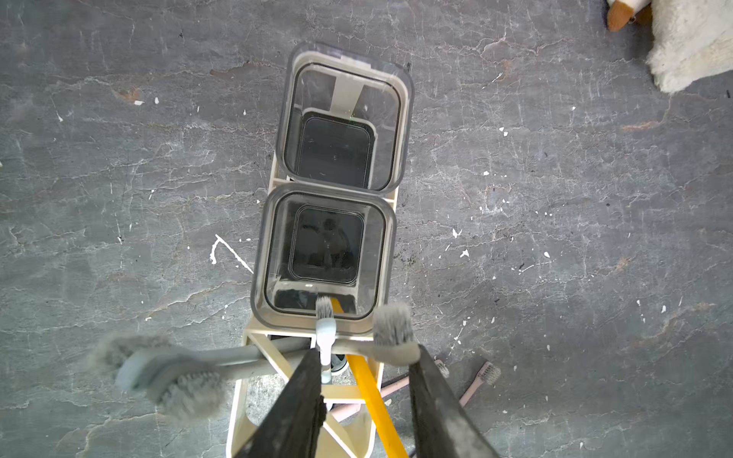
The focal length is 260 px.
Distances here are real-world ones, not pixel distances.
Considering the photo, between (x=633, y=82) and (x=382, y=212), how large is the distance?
0.425 metres

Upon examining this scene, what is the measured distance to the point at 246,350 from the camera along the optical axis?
131 mm

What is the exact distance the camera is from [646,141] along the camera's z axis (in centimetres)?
34.7

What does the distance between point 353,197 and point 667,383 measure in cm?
50.6

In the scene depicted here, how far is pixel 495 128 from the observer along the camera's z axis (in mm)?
298

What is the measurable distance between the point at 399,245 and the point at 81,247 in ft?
0.918

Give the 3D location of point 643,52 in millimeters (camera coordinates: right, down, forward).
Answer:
(376, -211, 347)

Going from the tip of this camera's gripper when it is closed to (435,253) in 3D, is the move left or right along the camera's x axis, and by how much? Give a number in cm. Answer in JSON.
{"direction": "right", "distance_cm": 7.6}

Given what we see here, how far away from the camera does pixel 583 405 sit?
319 mm

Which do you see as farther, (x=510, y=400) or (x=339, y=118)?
(x=510, y=400)

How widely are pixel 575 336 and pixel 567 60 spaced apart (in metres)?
0.321

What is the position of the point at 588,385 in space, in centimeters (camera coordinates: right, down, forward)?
(27.8, 19.5, 32.1)

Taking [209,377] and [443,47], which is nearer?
[209,377]

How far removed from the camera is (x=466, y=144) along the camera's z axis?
0.290 metres

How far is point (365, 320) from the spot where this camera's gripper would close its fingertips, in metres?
0.059

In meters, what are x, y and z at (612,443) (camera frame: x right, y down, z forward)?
(0.314, 0.269, 0.328)

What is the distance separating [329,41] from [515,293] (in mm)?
331

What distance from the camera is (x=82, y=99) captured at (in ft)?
0.711

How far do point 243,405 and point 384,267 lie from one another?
0.108m

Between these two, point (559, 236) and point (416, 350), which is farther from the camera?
point (559, 236)

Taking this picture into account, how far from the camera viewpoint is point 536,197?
0.308m

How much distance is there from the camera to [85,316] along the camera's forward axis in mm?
215

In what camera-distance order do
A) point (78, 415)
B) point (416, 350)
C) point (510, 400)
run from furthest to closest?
point (510, 400)
point (78, 415)
point (416, 350)

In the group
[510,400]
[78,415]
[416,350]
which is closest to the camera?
[416,350]

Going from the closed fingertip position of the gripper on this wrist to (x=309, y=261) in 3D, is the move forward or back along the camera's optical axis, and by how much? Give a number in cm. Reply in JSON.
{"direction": "forward", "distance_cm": 14.3}

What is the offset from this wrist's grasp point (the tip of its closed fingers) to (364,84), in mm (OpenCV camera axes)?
(-1, -139, 86)

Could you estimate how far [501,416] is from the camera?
29.4cm
